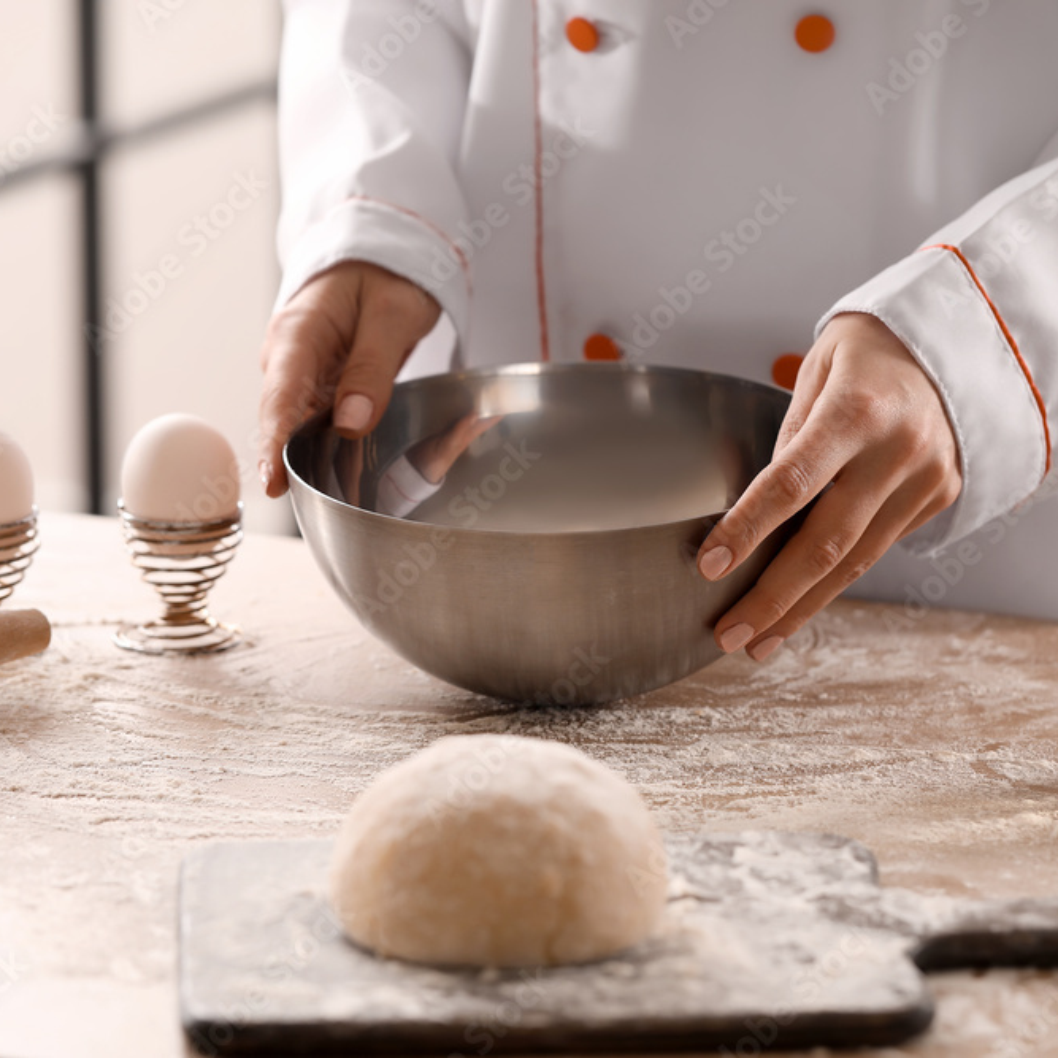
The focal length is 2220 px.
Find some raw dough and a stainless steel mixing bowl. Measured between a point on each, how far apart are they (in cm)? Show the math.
Raw dough: at (498, 858), depth ≈ 60.0 cm
Stainless steel mixing bowl: at (538, 521), depth ≈ 84.4 cm
Offset in the image plane ≈ 9.2 cm
Depth offset = 84.4 - 60.0 = 24.4 cm
Total distance = sqrt(offset in the image plane^2 + depth offset^2) = sqrt(9.2^2 + 24.4^2) = 26.1 cm
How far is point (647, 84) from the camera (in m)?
0.897
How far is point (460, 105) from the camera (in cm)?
99.6
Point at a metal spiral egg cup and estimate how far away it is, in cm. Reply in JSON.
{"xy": [180, 582], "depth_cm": 83.8}
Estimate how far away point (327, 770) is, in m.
0.728
